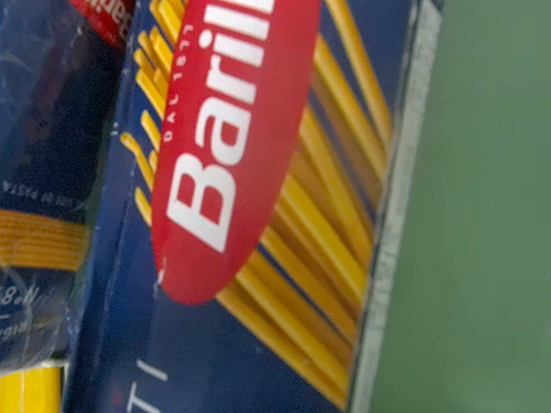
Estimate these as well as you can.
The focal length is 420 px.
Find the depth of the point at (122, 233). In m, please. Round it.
0.09 m.
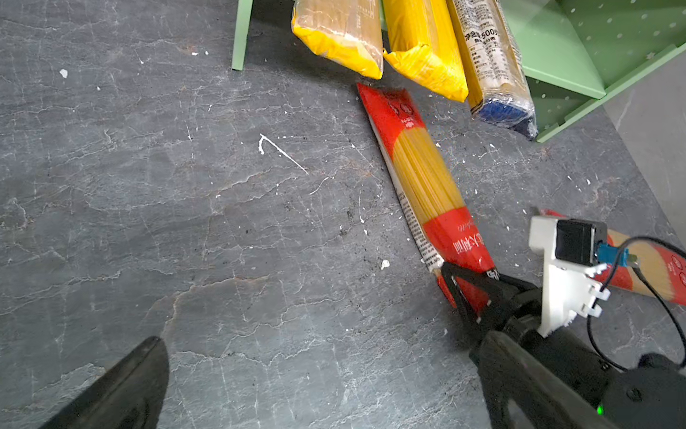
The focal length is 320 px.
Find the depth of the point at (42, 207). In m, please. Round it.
0.25 m.
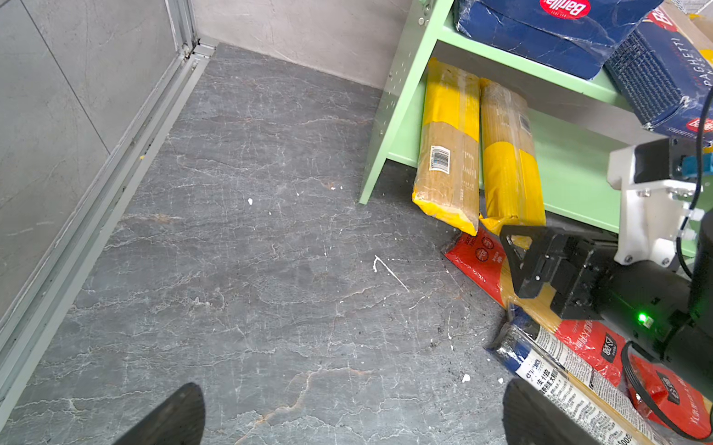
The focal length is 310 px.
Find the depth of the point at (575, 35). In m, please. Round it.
0.25 m.
